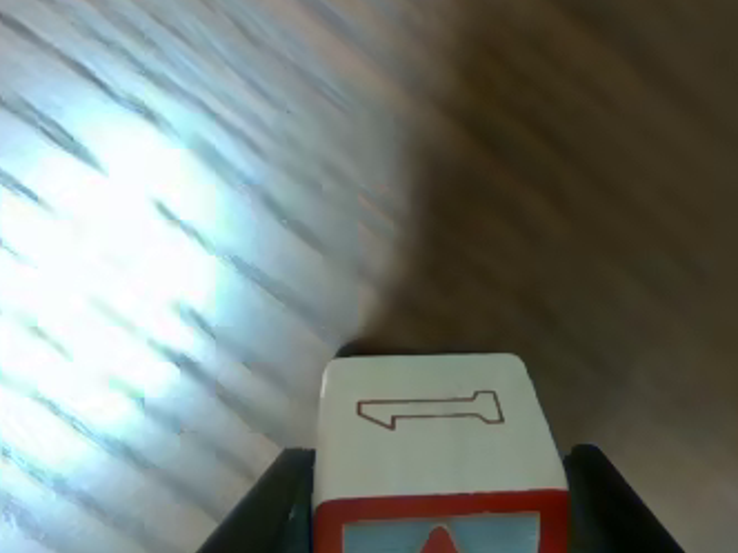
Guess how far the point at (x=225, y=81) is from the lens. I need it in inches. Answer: 3.8 in
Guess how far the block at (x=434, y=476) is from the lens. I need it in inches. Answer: 3.1 in
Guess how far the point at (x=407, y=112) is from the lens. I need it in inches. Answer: 3.8 in
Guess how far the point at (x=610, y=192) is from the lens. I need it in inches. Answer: 3.9 in
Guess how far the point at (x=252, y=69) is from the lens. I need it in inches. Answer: 3.8 in
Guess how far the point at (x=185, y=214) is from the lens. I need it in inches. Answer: 4.1 in
